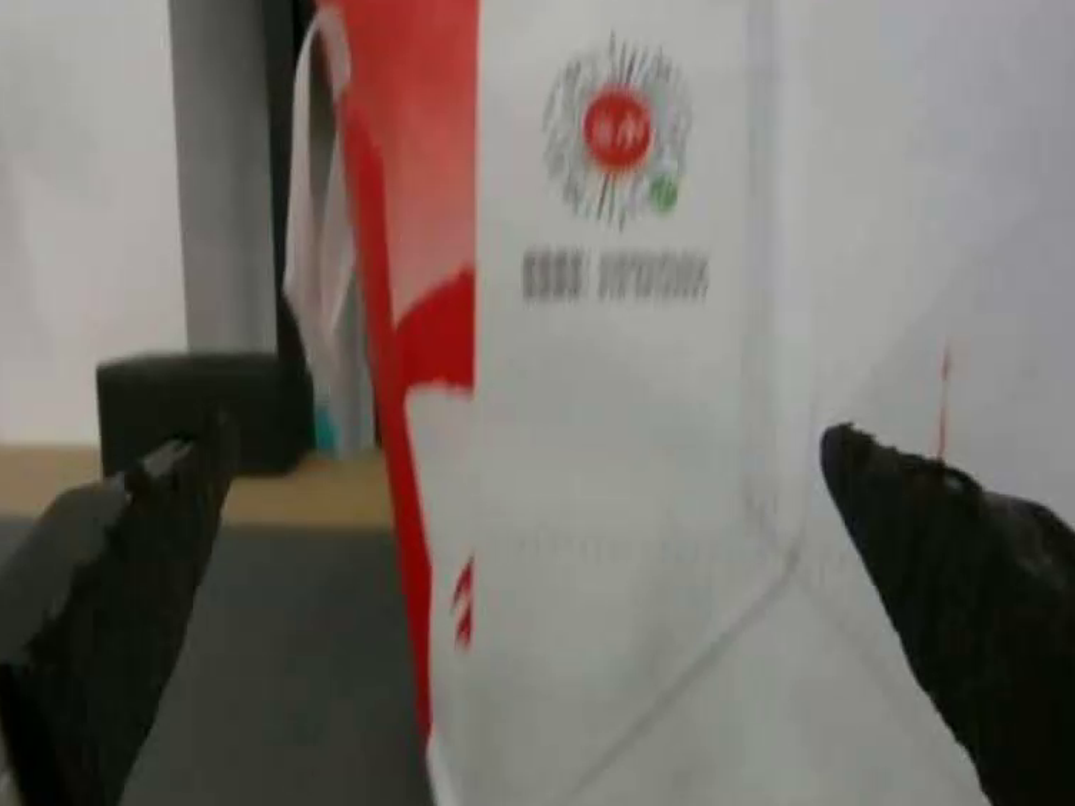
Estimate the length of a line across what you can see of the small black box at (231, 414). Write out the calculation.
True span ≈ 22.4 cm
Edge pixels: (99, 414), (312, 414)
Apparent span = 312 − 99 = 213 px
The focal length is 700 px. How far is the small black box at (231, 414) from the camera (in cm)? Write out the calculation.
Distance = focal length × true span ÷ apparent span = 700 × 22.4 ÷ 213 = 73.6 cm
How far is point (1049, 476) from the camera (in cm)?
20.9
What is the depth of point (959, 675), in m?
0.09
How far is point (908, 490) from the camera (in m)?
0.10
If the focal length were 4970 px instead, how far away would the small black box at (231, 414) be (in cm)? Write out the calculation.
Distance = focal length × true span ÷ apparent span = 4970 × 22.4 ÷ 213 = 522.7 cm
